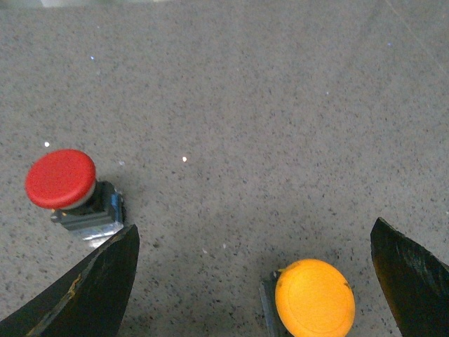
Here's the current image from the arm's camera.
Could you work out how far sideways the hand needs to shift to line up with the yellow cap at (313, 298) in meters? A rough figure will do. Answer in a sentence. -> The arm's lateral step to align the jaws with the yellow cap at (313, 298) is 0.03 m to the right.
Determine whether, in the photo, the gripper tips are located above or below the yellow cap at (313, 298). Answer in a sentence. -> The gripper tips appear above the yellow cap at (313, 298) in the photo.
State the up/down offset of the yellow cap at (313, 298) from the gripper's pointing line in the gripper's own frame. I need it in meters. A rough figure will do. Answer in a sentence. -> In the eye-in-hand camera, the up/down gap between the gripper's aim and the yellow cap at (313, 298) is 0.04 m down.
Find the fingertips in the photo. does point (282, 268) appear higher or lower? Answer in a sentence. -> In the photo, point (282, 268) appears lower than the fingertips.
